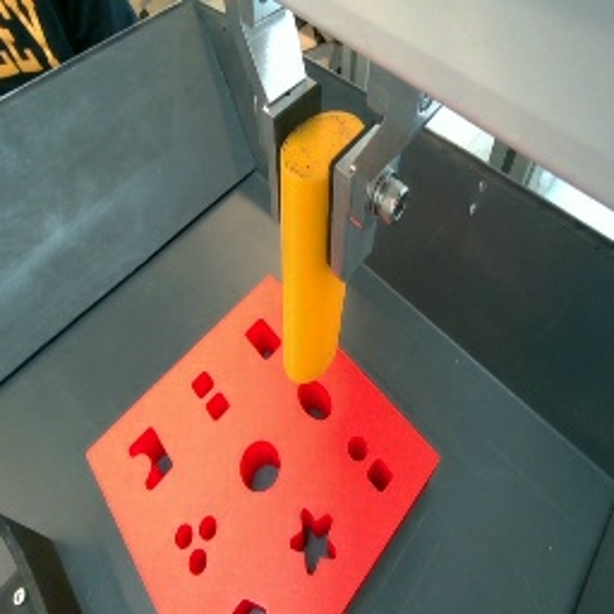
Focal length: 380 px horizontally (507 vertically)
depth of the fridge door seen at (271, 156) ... Fridge door not found
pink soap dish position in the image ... Not found
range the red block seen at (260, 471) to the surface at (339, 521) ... 9.5 cm
